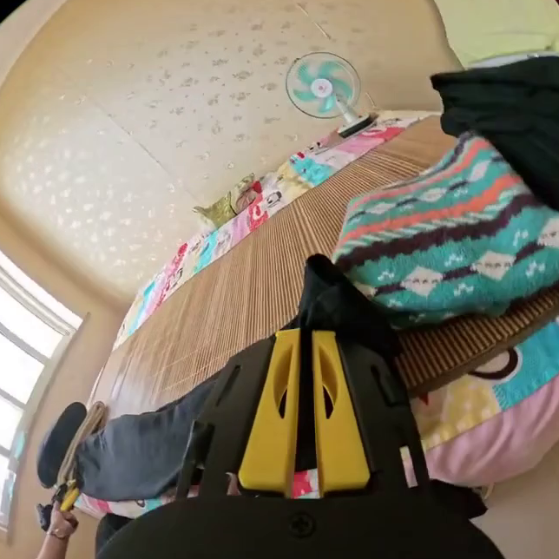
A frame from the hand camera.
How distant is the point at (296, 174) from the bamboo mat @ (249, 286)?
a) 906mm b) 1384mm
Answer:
a) 906mm
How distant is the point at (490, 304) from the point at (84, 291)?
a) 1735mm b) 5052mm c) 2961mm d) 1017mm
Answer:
c) 2961mm
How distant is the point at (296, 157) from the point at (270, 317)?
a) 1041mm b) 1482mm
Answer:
b) 1482mm
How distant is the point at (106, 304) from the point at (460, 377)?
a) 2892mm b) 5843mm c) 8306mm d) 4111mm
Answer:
a) 2892mm
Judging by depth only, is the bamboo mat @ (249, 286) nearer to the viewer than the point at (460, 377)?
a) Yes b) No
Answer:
b) No
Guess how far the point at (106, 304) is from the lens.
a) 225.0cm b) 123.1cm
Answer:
a) 225.0cm
